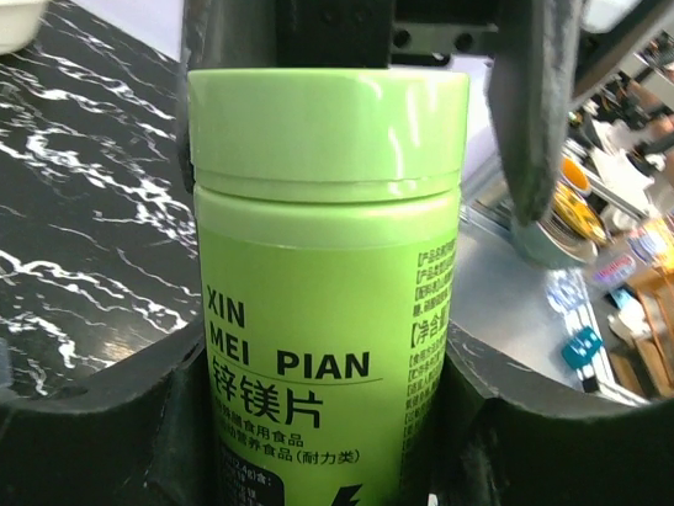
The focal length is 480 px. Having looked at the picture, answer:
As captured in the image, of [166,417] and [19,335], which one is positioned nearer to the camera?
[166,417]

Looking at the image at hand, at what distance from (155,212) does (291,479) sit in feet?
1.48

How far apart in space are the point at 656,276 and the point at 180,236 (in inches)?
112.59

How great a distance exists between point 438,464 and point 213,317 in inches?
2.33

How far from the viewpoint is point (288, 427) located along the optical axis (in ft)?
0.27

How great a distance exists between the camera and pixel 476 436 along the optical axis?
3.08 inches

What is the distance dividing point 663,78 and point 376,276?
879mm

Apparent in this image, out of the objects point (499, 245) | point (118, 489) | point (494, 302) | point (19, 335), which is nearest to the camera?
point (118, 489)

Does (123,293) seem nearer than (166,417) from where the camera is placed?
No

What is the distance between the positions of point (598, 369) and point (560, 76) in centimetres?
76.5

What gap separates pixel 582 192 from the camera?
0.86m

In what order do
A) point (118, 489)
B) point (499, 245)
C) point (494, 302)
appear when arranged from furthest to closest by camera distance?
point (499, 245)
point (494, 302)
point (118, 489)

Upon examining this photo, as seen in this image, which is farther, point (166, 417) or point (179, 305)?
point (179, 305)

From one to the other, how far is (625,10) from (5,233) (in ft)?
1.82

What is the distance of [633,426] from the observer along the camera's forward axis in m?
0.04

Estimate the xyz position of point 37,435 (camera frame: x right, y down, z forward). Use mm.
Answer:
(-29, 18, 46)

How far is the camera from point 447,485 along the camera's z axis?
0.10m

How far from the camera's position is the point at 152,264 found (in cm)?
45.5

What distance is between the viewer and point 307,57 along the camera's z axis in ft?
0.49

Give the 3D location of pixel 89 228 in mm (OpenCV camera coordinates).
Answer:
(-231, -23, 443)

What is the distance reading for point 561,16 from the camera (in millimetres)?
103

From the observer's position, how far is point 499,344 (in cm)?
66.2

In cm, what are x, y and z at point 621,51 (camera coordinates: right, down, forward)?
(25.4, -18.0, 42.4)
